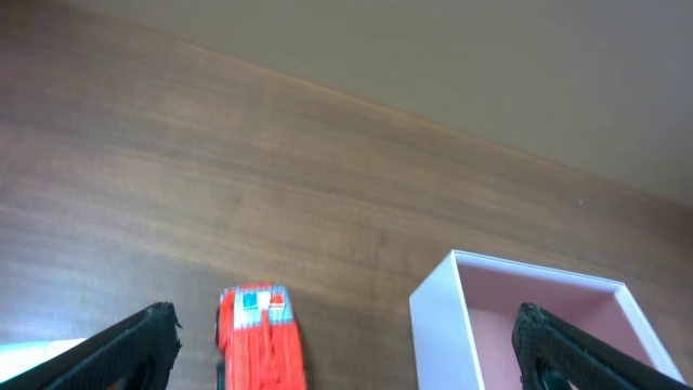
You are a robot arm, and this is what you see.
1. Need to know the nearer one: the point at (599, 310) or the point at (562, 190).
Closer: the point at (599, 310)
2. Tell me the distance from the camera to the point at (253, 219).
Depth: 0.378 m.
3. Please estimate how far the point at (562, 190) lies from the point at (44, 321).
I get 0.685 m.
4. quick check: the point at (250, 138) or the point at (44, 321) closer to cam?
I'd say the point at (44, 321).
